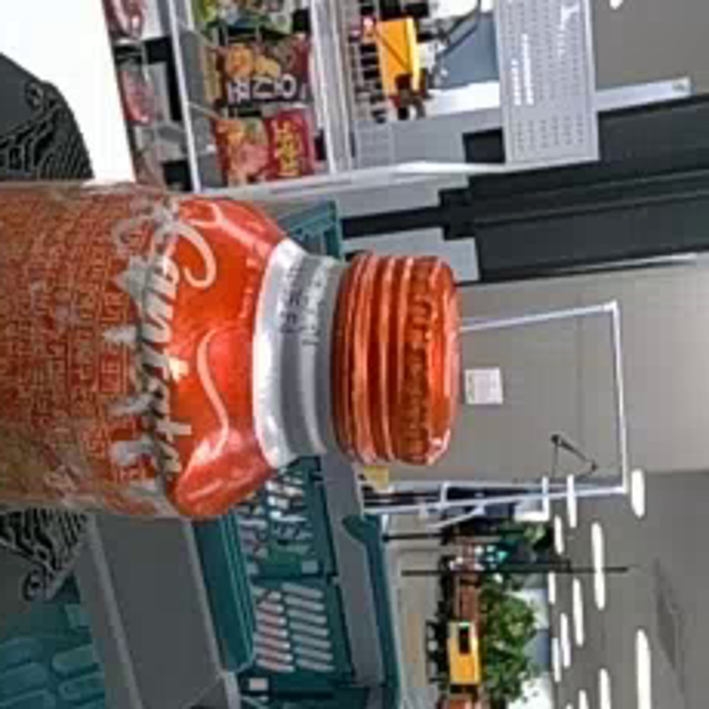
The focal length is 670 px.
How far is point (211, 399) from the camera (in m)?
0.118
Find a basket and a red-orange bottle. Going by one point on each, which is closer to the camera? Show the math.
Basket: pixel (294, 590), depth ≈ 58.7 cm
Red-orange bottle: pixel (26, 343), depth ≈ 11.7 cm
Comparison: 11.7 < 58.7
Closer to the camera: red-orange bottle
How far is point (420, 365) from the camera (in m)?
0.119
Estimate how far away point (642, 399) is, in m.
2.222
